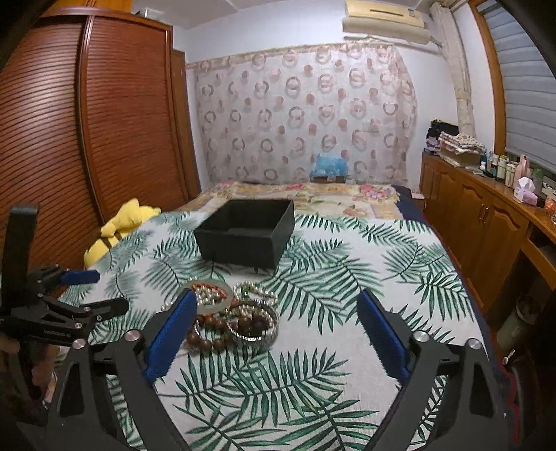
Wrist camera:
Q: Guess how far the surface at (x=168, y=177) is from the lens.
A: 1269 mm
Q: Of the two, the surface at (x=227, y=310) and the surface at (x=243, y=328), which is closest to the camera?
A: The surface at (x=243, y=328)
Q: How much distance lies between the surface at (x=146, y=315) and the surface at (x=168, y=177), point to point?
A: 1265 mm
